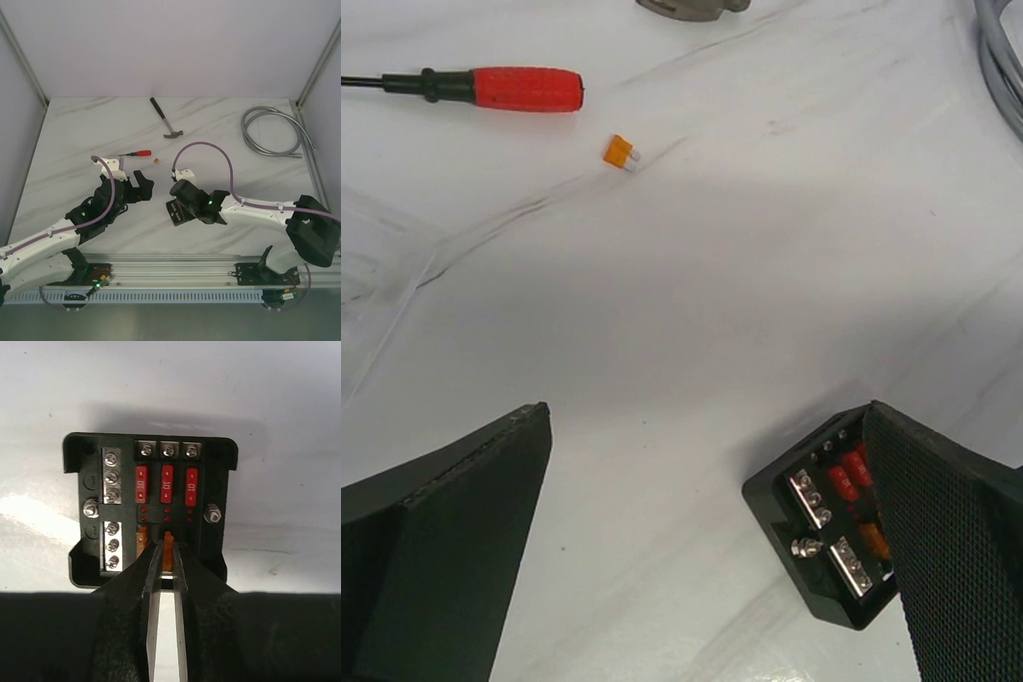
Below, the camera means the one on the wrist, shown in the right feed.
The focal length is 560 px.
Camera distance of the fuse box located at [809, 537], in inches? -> 11.0 inches
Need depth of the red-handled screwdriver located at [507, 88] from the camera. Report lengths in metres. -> 0.292 metres
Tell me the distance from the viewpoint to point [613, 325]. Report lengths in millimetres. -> 294 millimetres
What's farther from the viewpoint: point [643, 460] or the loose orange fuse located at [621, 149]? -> the loose orange fuse located at [621, 149]
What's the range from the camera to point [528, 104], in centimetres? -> 29.9 centimetres
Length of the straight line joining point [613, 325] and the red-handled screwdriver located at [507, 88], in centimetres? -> 13.5 centimetres
